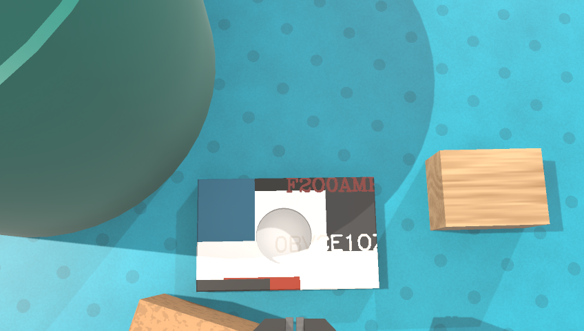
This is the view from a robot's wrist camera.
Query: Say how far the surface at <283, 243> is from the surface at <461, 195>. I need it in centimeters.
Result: 7.7
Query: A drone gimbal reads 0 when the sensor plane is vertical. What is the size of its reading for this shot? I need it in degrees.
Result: 79
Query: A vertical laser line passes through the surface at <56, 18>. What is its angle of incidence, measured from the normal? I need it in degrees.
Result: 0
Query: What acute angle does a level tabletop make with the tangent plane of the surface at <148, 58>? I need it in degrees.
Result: 90
